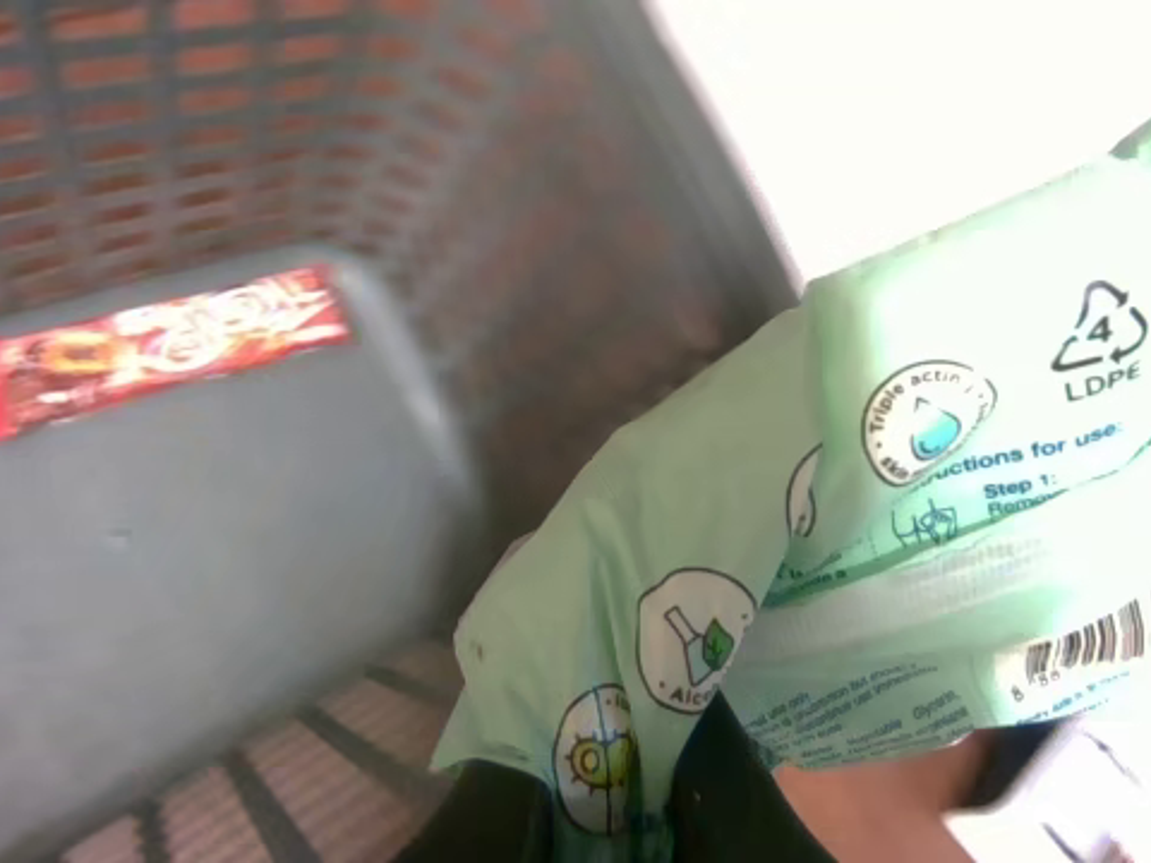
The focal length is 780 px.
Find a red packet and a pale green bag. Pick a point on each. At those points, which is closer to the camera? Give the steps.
Red packet: at (34, 379), depth ≈ 35.5 cm
Pale green bag: at (931, 406), depth ≈ 7.1 cm
Compare the depths: 7.1 < 35.5
Closer to the camera: pale green bag
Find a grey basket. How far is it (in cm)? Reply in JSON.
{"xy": [116, 583], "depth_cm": 36.3}
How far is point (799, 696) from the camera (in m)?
0.097
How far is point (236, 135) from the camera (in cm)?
33.2
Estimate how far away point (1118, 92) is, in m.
0.441
